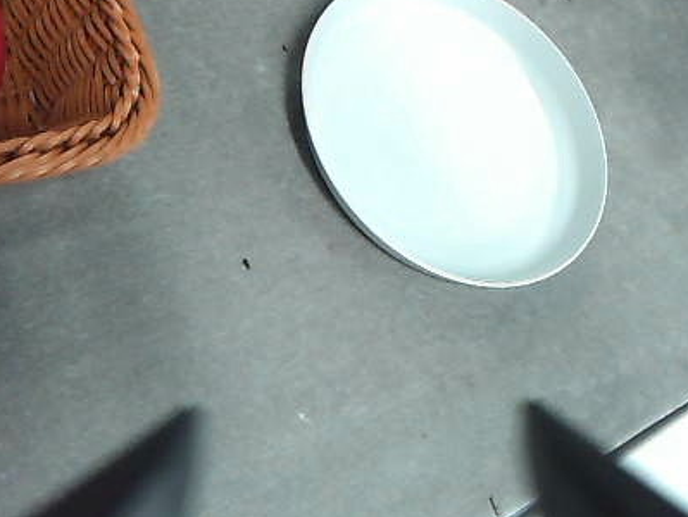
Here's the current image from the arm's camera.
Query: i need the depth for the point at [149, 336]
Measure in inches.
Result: 12.9 inches
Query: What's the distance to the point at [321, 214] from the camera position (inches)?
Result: 14.9 inches
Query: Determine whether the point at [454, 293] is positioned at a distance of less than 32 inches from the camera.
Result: Yes
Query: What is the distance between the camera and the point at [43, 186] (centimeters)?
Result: 33.0 centimeters
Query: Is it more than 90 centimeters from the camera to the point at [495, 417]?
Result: No
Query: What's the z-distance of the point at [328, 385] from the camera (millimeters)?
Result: 351 millimeters
